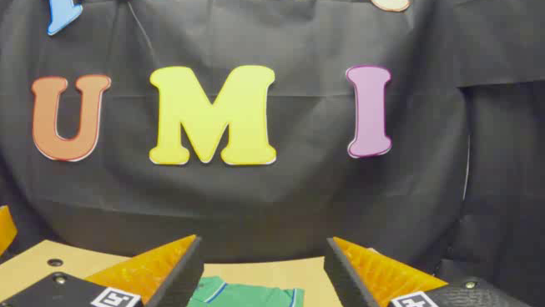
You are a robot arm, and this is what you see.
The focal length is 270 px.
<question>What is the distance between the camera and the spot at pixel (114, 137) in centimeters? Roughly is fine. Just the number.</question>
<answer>70</answer>
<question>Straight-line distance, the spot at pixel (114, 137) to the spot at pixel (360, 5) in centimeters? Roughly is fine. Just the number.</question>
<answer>102</answer>
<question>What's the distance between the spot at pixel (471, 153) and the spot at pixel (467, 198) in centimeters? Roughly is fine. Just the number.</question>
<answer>21</answer>
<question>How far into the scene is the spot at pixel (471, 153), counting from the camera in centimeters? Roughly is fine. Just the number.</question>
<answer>86</answer>
